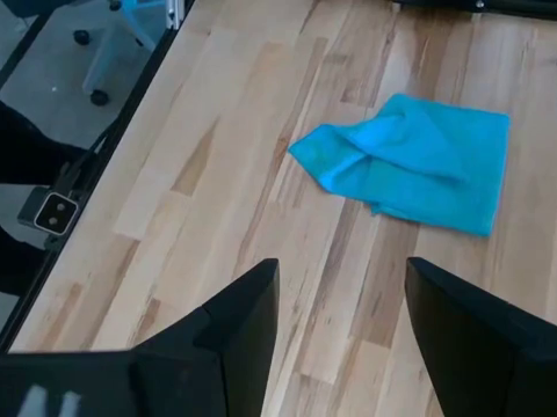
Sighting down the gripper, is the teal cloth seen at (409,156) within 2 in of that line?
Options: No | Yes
No

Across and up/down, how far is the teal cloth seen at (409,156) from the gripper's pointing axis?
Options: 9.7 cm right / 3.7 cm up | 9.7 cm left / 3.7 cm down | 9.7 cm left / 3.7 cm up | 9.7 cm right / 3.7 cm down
9.7 cm right / 3.7 cm down

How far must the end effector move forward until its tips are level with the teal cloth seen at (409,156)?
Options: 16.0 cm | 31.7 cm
31.7 cm

